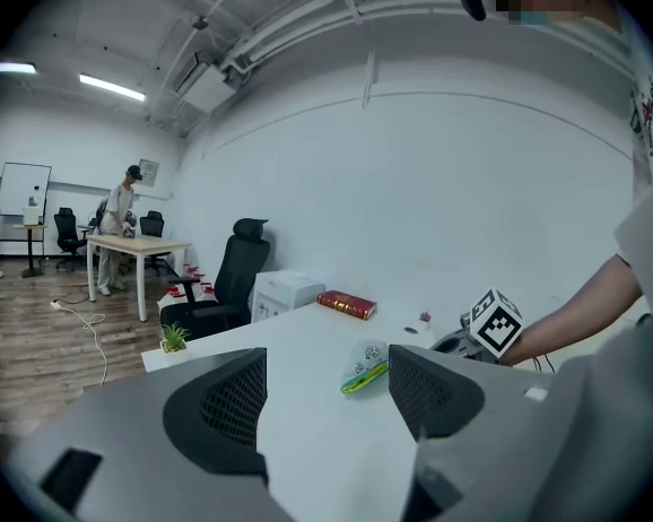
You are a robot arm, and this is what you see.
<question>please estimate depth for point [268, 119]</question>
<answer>1464 mm</answer>
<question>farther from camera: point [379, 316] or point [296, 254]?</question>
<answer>Point [296, 254]</answer>
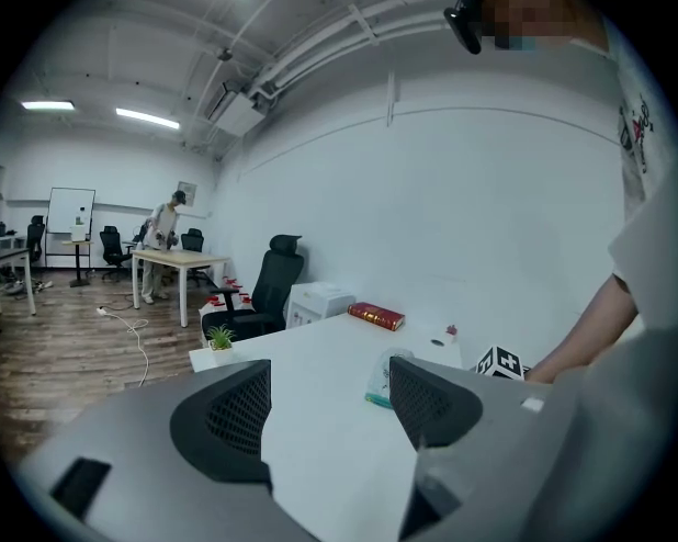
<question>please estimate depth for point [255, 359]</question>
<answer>383 mm</answer>
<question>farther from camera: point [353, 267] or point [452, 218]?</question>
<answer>Point [353, 267]</answer>
